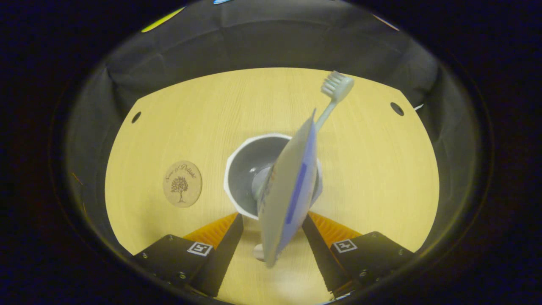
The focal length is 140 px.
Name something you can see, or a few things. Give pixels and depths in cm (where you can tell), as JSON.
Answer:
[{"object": "white cup", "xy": [243, 167]}, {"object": "toothbrush", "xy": [334, 91]}, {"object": "round cork coaster", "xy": [183, 183], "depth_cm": 19.2}, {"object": "toothpaste tube", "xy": [290, 191]}]

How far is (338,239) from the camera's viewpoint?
7.7 centimetres

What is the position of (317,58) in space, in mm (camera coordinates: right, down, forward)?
(148, -361, 310)

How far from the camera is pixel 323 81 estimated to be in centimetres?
27.9

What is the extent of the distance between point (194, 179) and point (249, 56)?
0.44 metres

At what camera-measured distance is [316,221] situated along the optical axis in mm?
116

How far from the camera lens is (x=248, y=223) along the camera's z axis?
0.17 m

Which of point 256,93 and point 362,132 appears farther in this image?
point 256,93

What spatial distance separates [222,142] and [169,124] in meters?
0.17

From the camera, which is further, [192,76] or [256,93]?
[192,76]

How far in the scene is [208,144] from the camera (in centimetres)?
22.1

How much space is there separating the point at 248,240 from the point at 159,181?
211 mm

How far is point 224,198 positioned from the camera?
0.612 ft

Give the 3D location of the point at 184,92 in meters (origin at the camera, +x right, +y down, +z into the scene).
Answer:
(-0.252, -0.209, 0.293)

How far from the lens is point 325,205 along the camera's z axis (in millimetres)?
175

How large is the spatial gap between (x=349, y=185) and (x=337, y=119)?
0.456ft

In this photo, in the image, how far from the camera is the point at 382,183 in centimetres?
17.7
